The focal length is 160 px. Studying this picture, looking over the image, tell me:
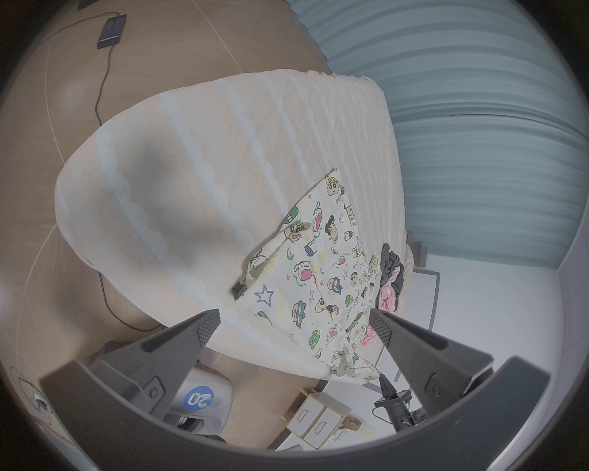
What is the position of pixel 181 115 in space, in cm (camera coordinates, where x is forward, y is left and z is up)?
(11.5, 11.2, 12.1)

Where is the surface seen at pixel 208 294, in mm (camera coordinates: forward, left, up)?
(152, 91, -63)

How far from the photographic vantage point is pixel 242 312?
0.184 meters

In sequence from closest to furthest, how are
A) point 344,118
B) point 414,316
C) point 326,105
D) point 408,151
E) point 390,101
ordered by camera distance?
point 326,105
point 344,118
point 390,101
point 408,151
point 414,316

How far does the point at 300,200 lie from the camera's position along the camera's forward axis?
0.829 feet

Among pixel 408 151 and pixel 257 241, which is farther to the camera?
pixel 408 151

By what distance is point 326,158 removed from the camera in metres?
0.302

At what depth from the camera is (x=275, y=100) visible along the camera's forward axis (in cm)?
19.7

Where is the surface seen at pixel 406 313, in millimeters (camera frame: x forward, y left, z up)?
(1373, -1212, -835)

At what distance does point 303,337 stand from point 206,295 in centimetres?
18.6

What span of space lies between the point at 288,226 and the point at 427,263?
2366 mm

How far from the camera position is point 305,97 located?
24.3 centimetres

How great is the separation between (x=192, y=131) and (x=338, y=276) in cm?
37.7

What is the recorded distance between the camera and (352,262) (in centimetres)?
41.5

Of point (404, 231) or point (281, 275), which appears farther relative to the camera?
point (404, 231)

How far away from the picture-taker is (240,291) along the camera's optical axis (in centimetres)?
16.6

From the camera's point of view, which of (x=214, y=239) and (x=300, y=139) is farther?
(x=300, y=139)

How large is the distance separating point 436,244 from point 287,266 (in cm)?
236.1

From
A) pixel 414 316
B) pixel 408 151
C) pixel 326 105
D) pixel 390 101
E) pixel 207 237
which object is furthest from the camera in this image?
pixel 414 316

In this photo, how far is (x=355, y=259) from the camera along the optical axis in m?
0.424

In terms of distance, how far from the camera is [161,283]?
0.119 m

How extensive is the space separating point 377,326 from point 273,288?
125 mm

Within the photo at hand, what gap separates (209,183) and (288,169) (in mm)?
122
